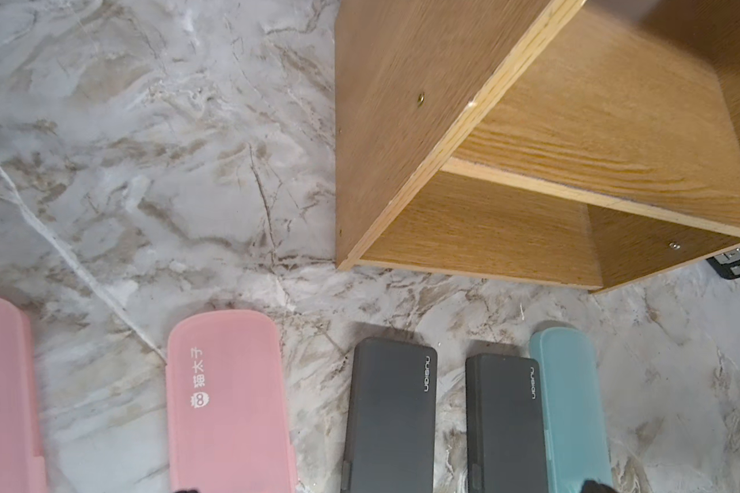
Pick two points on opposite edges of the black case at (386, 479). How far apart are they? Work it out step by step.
Actual size ≈ 7.0 cm
Opposite edges: (342, 478), (433, 482)
Size in pixels = √((433 − 342)² + (482 − 478)²) = 91 px
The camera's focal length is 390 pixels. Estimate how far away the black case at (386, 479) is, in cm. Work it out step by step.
Distance from the camera = focal length × actual size ÷ size in pixels = 390 × 7.0 ÷ 91 = 30.0 cm
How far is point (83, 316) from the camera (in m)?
0.26
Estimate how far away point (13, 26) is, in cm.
28.8
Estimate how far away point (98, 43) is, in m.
0.31
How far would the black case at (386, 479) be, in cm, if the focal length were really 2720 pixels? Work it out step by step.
Distance from the camera = focal length × actual size ÷ size in pixels = 2720 × 7.0 ÷ 91 = 209.2 cm
